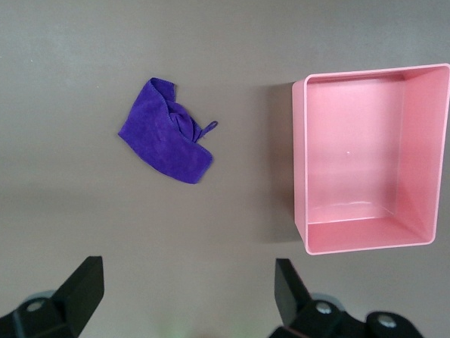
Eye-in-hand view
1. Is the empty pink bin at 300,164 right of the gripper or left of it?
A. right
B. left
A.
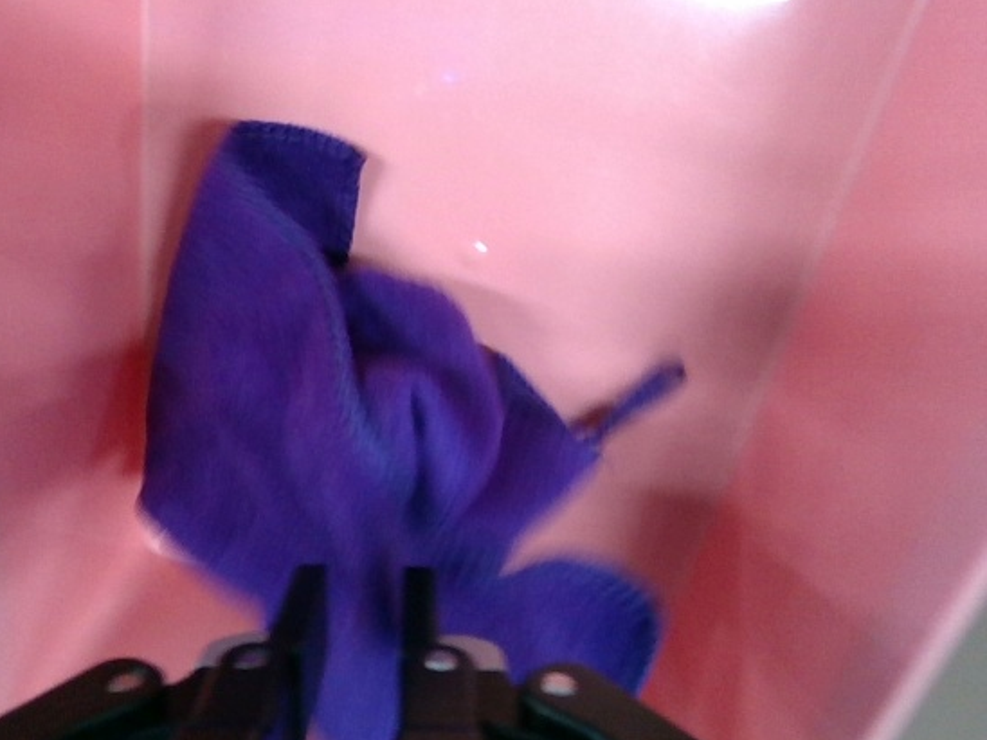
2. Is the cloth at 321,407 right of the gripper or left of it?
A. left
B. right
A.
